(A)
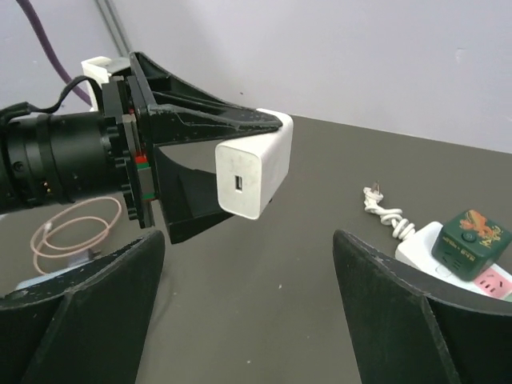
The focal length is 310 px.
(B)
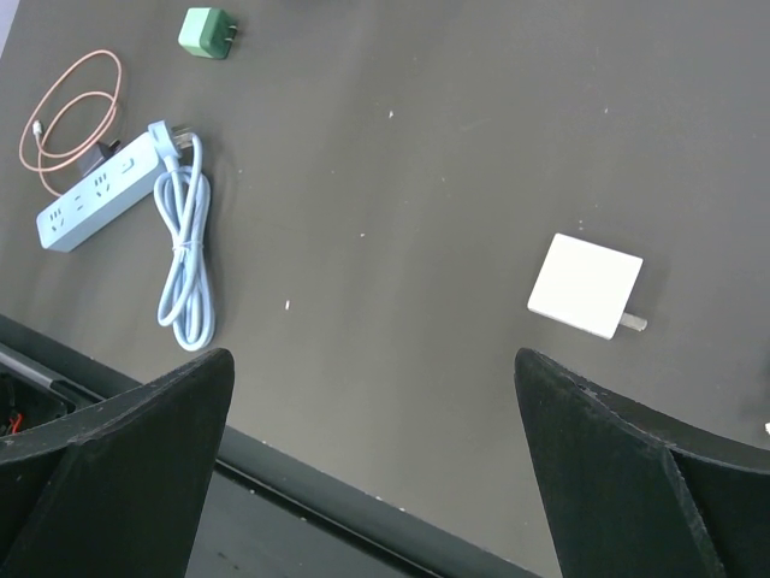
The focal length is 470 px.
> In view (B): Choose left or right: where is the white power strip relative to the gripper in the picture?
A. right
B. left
B.
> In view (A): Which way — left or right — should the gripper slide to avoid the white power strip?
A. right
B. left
B.
